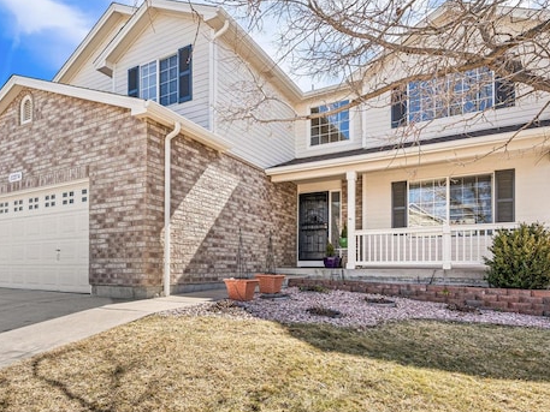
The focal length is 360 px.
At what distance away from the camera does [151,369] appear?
117 inches

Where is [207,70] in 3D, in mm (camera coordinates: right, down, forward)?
(-1705, -3374, 9024)

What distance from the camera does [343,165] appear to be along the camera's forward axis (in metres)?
9.87

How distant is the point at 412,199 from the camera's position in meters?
10.3

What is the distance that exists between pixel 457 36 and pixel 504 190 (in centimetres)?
637

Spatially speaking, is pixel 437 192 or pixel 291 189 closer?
pixel 437 192

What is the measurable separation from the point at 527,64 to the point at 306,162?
7.18 metres

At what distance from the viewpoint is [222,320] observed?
4.72 metres

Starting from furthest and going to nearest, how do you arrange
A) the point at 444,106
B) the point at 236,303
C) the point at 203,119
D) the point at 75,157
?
the point at 203,119, the point at 75,157, the point at 236,303, the point at 444,106

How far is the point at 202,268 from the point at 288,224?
4.51 meters

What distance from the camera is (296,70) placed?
5.00m

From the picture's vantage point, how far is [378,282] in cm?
851

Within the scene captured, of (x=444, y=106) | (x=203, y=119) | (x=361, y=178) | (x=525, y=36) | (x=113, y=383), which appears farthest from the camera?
(x=361, y=178)

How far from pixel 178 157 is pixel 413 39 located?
15.7 feet

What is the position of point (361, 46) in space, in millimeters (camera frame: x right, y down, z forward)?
(978, -1834, 4349)

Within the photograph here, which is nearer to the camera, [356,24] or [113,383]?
[113,383]

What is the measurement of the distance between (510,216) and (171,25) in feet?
32.6

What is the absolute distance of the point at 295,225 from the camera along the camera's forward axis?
1233 centimetres

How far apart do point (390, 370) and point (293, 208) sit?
9219 millimetres

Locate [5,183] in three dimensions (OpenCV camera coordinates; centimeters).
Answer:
(-682, -58, 858)

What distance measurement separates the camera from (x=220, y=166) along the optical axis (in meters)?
8.97

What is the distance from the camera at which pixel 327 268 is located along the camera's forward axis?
9.70 m
